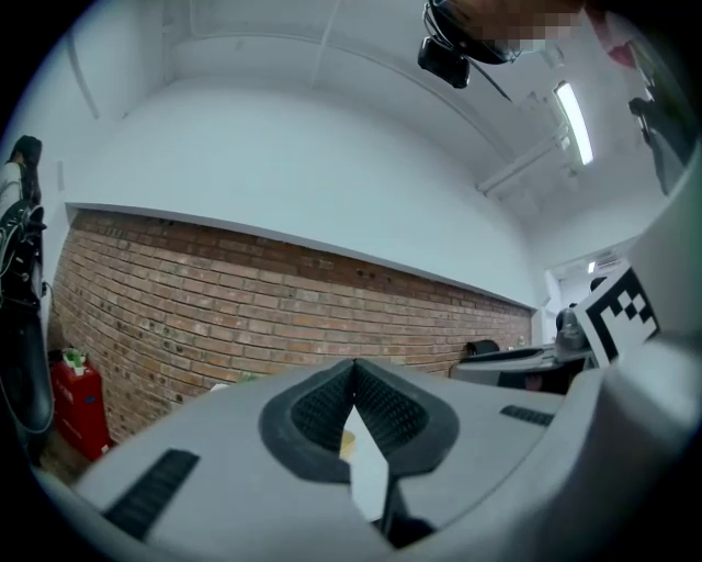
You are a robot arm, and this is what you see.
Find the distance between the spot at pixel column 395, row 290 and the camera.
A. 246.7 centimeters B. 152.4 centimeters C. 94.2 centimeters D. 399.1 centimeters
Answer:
C.
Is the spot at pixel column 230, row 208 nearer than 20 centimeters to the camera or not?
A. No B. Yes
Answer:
A.
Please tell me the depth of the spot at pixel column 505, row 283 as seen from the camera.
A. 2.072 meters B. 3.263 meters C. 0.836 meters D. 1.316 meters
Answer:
D.
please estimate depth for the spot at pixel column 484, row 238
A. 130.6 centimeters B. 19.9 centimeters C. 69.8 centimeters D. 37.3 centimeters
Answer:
A.
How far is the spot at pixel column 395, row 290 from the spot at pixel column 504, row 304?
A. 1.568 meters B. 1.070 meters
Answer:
A.
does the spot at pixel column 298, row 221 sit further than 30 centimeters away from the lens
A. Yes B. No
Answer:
A.
